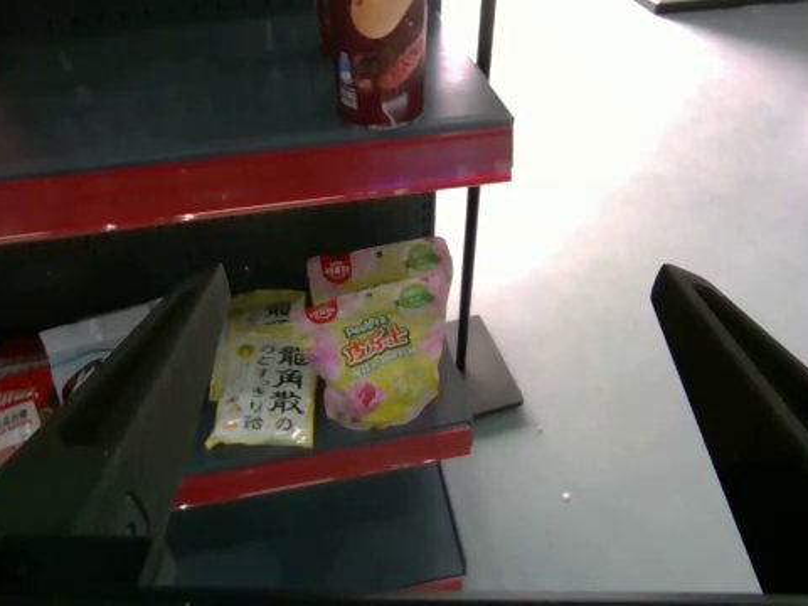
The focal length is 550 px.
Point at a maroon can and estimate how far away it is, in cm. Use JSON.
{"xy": [381, 26], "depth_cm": 35.4}
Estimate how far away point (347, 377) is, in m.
0.652
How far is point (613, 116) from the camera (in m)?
2.485
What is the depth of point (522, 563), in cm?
123.8
